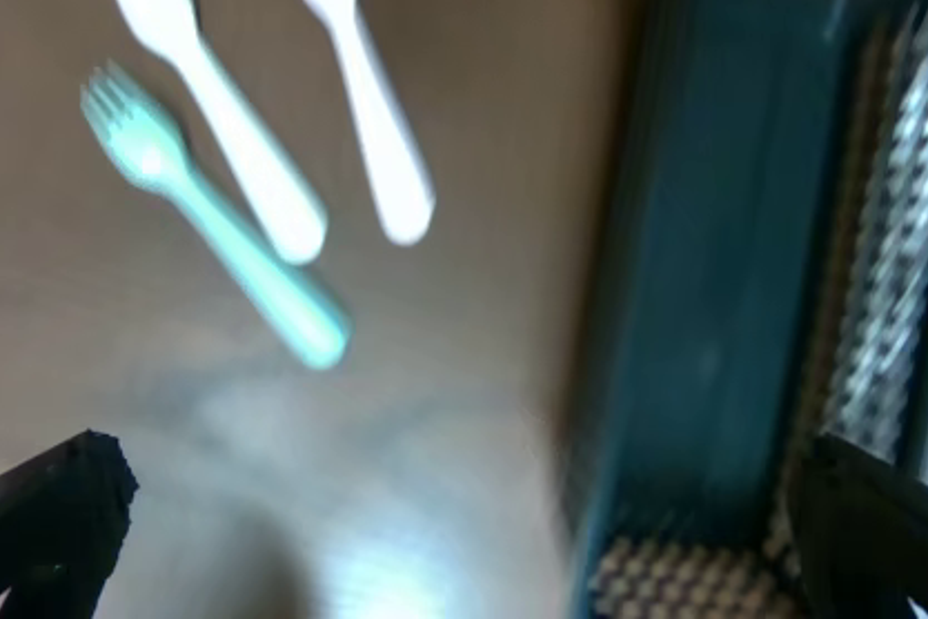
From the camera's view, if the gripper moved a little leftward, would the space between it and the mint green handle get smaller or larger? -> smaller
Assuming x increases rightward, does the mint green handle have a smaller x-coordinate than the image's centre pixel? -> yes
